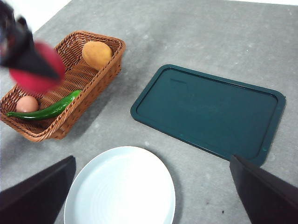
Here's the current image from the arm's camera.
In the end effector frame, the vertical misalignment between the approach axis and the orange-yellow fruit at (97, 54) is 0.02 meters up.
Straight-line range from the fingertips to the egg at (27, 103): 0.45 meters.
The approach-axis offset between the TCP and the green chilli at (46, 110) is 0.33 meters.
